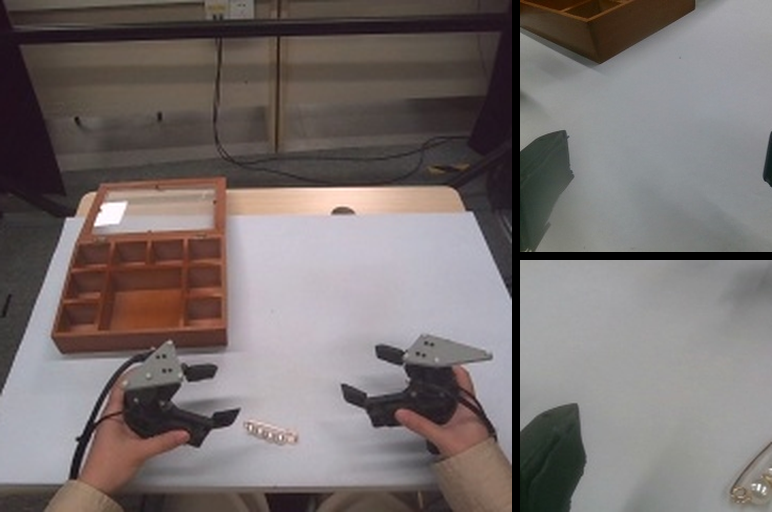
Which one is closer up, pixel x=579, y=489 or pixel x=556, y=414?
[a] pixel x=579, y=489 [b] pixel x=556, y=414
[b] pixel x=556, y=414
Which object lies further away from the lens, pixel x=539, y=360 or pixel x=757, y=323?
[a] pixel x=757, y=323 [b] pixel x=539, y=360
[a] pixel x=757, y=323
Report the depth value at pixel x=545, y=399.
[a] 18.8 centimetres [b] 9.4 centimetres
[a] 18.8 centimetres
Estimate depth: pixel x=659, y=348.
[a] 8.1 centimetres [b] 23.1 centimetres [c] 13.7 centimetres
[b] 23.1 centimetres
Compute the norm of the vector from pixel x=579, y=489 to pixel x=545, y=399.
[a] 5.9 centimetres [b] 11.3 centimetres [c] 41.1 centimetres [d] 21.6 centimetres
[a] 5.9 centimetres
Pixel x=550, y=355 closer than 13 centimetres to the lens?
[a] No [b] Yes
[a] No
